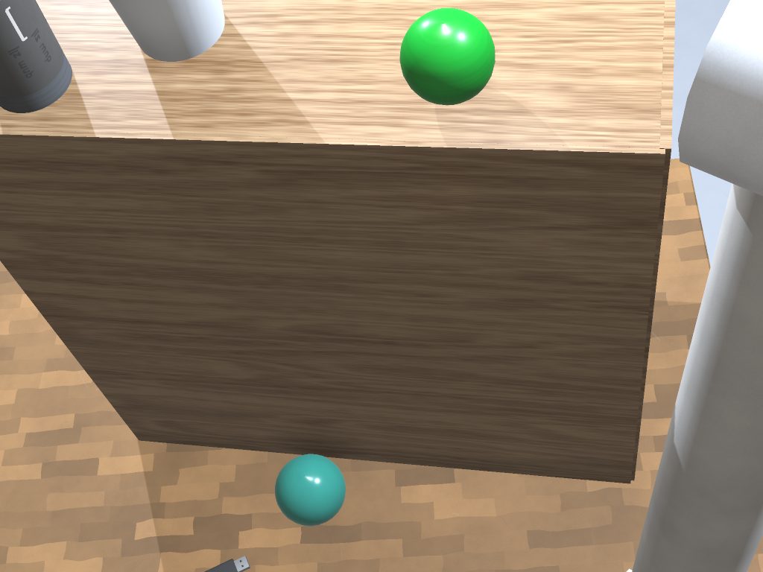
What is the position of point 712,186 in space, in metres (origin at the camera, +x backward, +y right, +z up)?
(-2.338, 0.691, 0.208)

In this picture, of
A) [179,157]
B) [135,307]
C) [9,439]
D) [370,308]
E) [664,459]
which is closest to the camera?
[664,459]

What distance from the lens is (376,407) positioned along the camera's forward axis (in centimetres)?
99.1

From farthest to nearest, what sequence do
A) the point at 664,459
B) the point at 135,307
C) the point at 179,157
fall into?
the point at 135,307, the point at 179,157, the point at 664,459

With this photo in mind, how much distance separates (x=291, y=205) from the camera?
0.743 meters

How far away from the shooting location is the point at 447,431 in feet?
3.315

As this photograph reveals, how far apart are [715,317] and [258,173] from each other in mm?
323

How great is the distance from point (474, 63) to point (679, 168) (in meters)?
0.648

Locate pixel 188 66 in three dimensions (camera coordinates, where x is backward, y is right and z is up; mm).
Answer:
(-735, -127, 144)

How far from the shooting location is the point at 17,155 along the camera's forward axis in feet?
2.440

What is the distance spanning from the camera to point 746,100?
1.317 feet

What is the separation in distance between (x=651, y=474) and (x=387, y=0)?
538mm

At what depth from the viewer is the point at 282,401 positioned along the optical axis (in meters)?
1.010

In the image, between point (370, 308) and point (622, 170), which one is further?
point (370, 308)

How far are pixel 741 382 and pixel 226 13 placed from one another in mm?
428

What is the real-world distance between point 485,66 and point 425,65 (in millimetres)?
36

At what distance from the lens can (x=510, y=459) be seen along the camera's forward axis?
1042 millimetres

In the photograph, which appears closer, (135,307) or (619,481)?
(135,307)

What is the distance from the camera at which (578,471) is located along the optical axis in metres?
1.040

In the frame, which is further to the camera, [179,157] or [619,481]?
[619,481]

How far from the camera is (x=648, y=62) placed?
0.680m

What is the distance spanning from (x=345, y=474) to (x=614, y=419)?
0.287 m

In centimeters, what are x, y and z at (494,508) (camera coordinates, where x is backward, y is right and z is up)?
(-105.3, 10.6, -20.9)
